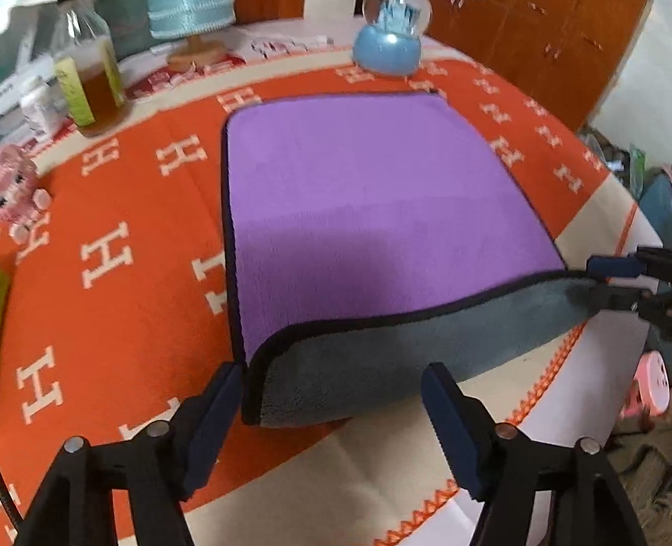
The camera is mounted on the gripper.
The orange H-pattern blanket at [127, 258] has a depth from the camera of 19.5 cm.
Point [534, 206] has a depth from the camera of 28.4 cm.
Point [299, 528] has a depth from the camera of 12.6 cm.
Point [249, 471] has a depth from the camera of 13.9 cm.
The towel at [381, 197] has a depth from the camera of 24.5 cm.
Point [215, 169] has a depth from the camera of 24.9 cm.
